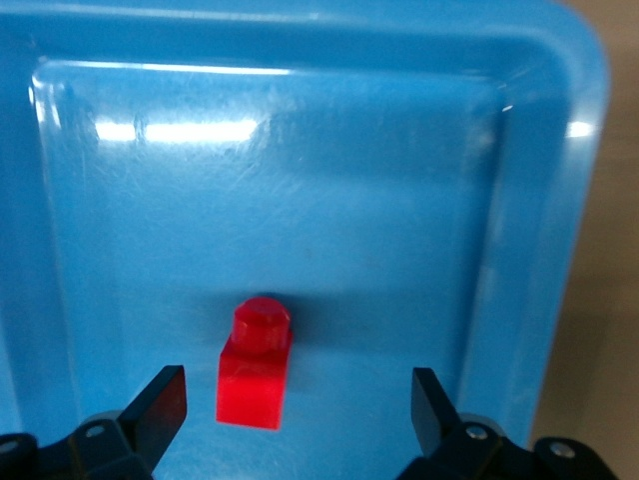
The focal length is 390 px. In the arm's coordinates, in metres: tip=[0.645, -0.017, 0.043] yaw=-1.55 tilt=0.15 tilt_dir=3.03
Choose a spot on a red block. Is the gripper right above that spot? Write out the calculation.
Red block: at (254, 357)
Spot straight below the gripper: (304, 341)
Offset right in the picture ~ -0.022 m
Offset up in the picture ~ 0.007 m, ignoring height (the point only appears below the landing spot because of the viewpoint)
Picture right, in the arm's axes = (cos(yaw), sin(yaw)) = (cos(-1.55), sin(-1.55)) = (0.021, -1.000)
Picture up, in the arm's axes = (-sin(yaw), cos(yaw)) = (1.000, 0.021)
Move = offset right * picture right + offset up * picture up = -0.022 * (0.021, -1.000) + 0.007 * (1.000, 0.021) = (0.007, 0.022) m
New position = tip + move = (0.645, -0.017) + (0.007, 0.022) = (0.652, 0.005) m
Distance to move = sqrt(0.007**2 + 0.022**2) = 0.023 m
Lined up (within 0.02 m)? 0.023 >= 0.02, so no
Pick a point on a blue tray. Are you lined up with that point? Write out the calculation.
Blue tray: at (371, 164)
Spot straight below the gripper: (304, 341)
Offset right in the picture ~ 0.034 m
Offset up in the picture ~ 0.092 m
Picture right, in the arm's axes = (cos(yaw), sin(yaw)) = (cos(-1.55), sin(-1.55)) = (0.021, -1.000)
Picture up, in the arm's axes = (-sin(yaw), cos(yaw)) = (1.000, 0.021)
Move = offset right * picture right + offset up * picture up = 0.034 * (0.021, -1.000) + 0.092 * (1.000, 0.021) = (0.093, -0.032) m
New position = tip + move = (0.645, -0.017) + (0.093, -0.032) = (0.738, -0.049) m
Distance to move = sqrt(0.093**2 + (-0.032)**2) = 0.098 m
Lined up (within 0.02 m)? 0.098 >= 0.02, so no
